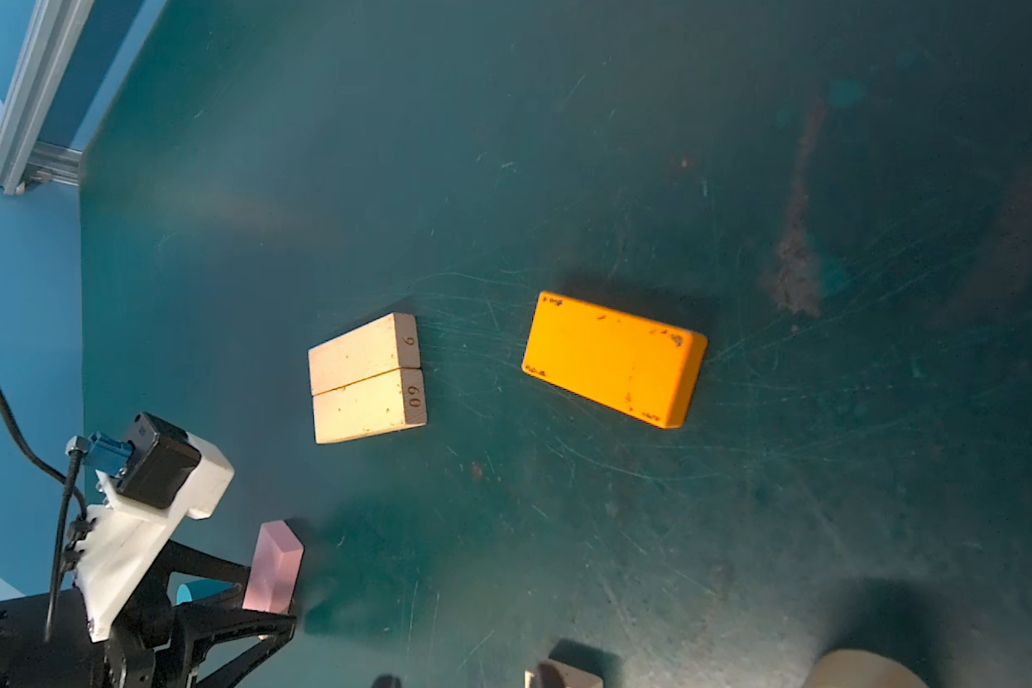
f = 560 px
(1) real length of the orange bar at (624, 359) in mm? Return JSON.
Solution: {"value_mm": 58}
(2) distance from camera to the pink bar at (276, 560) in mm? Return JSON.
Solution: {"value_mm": 332}
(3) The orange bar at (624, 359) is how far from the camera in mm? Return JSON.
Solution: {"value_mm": 178}
